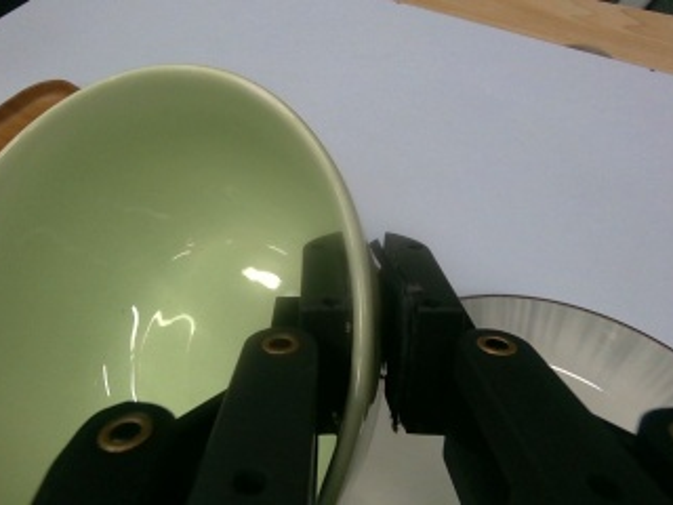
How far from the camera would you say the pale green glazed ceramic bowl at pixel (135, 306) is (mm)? Around 168 millimetres.
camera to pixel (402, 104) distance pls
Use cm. Roughly 32.2 centimetres from the viewpoint.
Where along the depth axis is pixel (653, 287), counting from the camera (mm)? It's about 226 millimetres away.
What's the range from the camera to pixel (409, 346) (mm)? Approximately 76 millimetres.
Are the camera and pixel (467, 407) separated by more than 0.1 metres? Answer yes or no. No.
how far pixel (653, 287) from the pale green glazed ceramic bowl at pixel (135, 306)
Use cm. Roughly 23.5 centimetres in a straight line.
